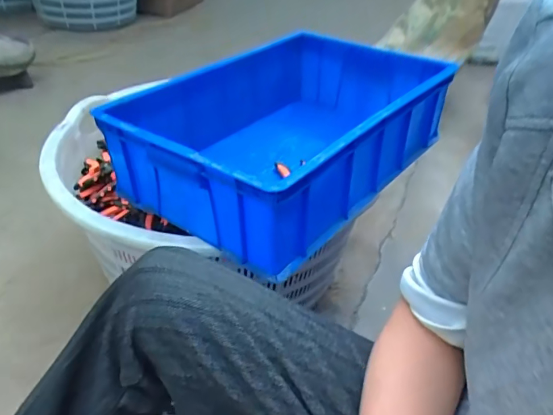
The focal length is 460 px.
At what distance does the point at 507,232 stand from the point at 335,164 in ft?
1.056

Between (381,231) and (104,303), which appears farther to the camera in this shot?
(381,231)

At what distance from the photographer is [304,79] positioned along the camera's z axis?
950 millimetres

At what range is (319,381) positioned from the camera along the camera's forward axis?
41.0 cm

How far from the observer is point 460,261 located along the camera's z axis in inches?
12.48

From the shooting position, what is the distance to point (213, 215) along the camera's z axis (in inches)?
22.97

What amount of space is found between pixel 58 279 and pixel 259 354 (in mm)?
730

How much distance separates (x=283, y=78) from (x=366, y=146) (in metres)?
0.355

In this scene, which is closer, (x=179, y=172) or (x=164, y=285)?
(x=164, y=285)

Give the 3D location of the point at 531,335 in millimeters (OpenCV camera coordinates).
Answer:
(138, 69, 247)

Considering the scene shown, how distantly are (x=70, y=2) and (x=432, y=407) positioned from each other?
2.027 m

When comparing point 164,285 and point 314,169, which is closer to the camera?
point 164,285

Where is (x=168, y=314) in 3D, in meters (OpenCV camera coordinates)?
(-0.096, 0.095, 0.406)

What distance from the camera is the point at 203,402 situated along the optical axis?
0.432m

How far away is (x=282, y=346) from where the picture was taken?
416mm

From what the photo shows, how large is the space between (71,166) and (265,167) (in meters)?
0.384

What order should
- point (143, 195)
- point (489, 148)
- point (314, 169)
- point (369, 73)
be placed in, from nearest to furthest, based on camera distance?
point (489, 148)
point (314, 169)
point (143, 195)
point (369, 73)

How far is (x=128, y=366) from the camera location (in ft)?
1.396

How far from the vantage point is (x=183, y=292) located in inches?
16.14

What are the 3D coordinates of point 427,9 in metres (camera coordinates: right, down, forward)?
(0.535, -0.704, 1.623)

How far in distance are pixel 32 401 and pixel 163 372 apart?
0.569 feet

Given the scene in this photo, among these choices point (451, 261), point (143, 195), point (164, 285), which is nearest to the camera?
point (451, 261)

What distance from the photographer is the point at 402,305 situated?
40.2 centimetres
